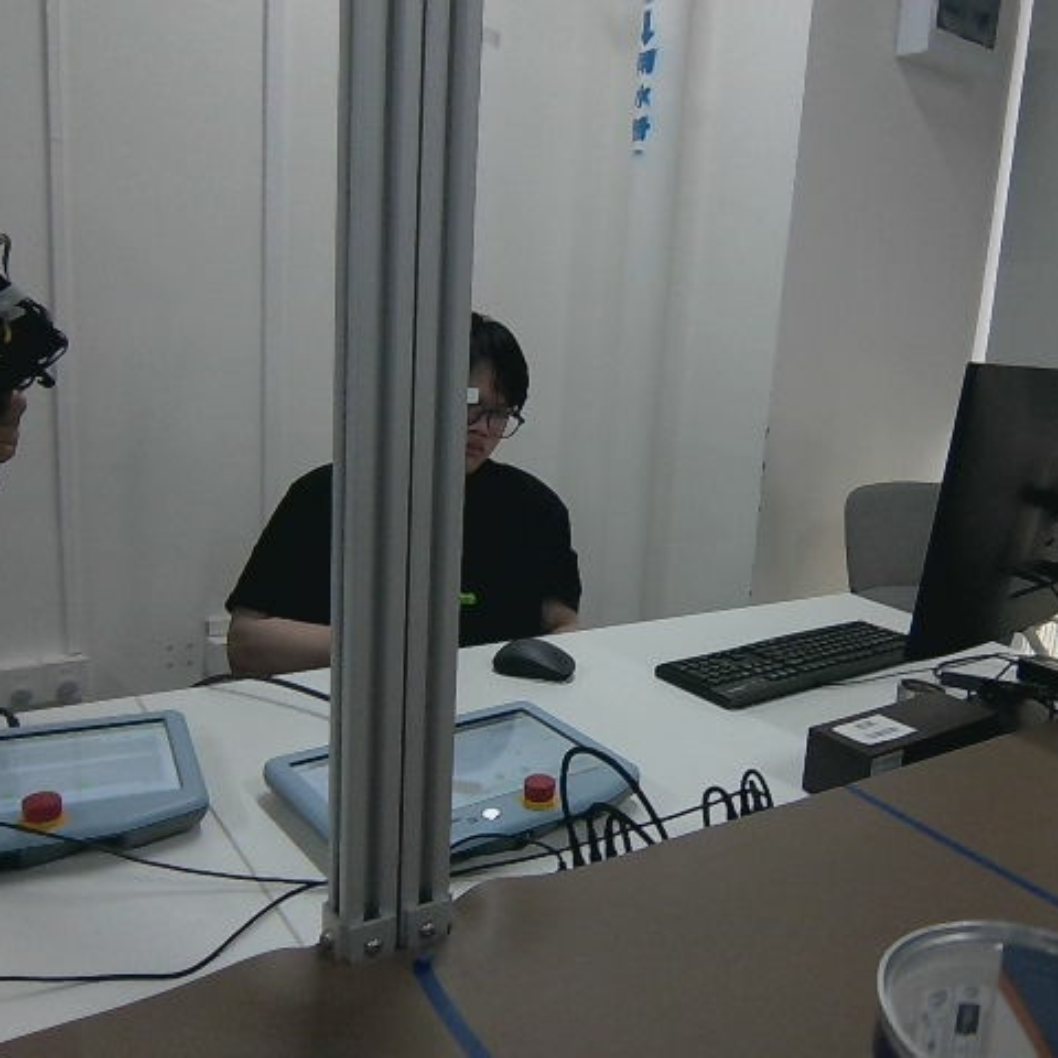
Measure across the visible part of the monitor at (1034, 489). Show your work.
Real span: about 31.7 cm
Endpoints: (1010, 638), (1054, 368)
Apparent span = sqrt((1054 - 1010)^2 + (638 - 368)^2) = 274 px
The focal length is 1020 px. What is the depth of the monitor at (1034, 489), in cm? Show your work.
Distance = focal length * real span / apparent span = 1020 * 31.7 / 274 = 118.0 cm
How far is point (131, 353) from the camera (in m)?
2.191
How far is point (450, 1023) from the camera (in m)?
0.523
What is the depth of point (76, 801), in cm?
85.8
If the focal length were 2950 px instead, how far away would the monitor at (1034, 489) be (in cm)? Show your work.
Distance = focal length * real span / apparent span = 2950 * 31.7 / 274 = 341.3 cm
